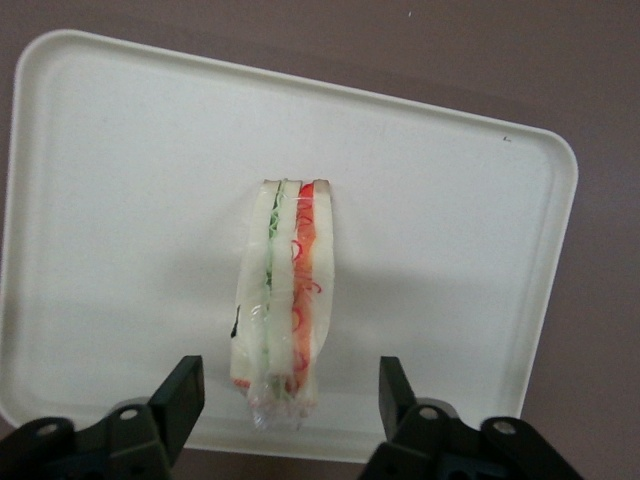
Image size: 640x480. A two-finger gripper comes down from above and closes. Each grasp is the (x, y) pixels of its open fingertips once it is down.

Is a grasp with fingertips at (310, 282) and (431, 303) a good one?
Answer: No

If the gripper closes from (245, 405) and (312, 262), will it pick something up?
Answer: No

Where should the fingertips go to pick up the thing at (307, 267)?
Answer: [[199, 307], [363, 312]]

